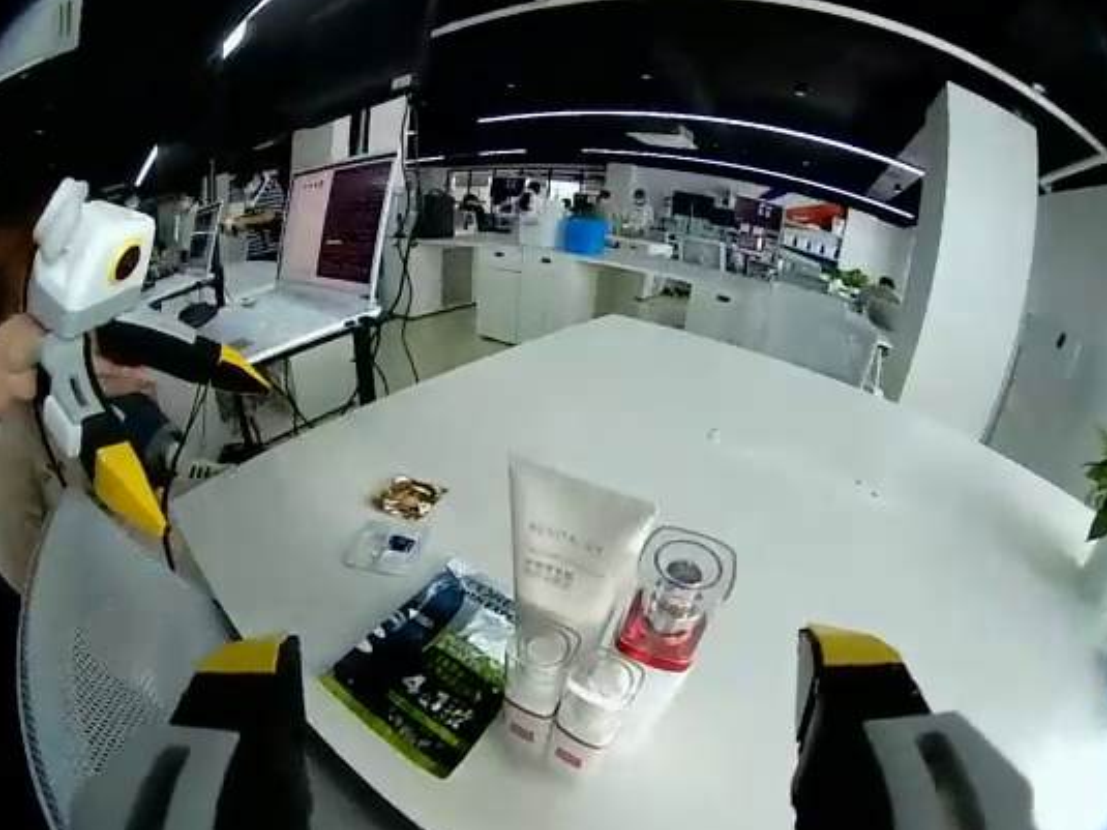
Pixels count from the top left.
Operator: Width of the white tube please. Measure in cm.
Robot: Something like 5.2cm.
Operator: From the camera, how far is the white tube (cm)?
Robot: Roughly 16.7cm from the viewpoint.
